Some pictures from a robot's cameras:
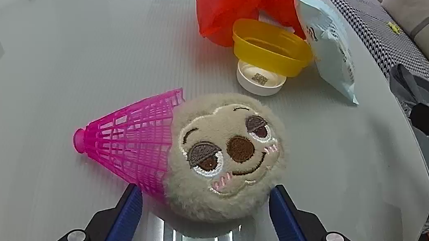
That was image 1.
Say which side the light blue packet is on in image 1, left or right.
right
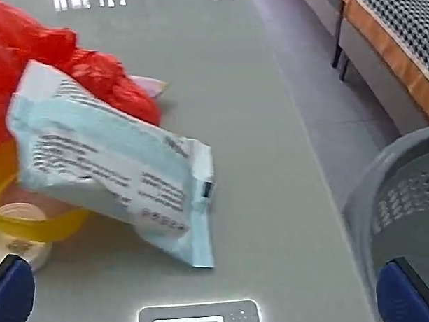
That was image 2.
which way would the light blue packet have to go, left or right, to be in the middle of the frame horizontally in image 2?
right
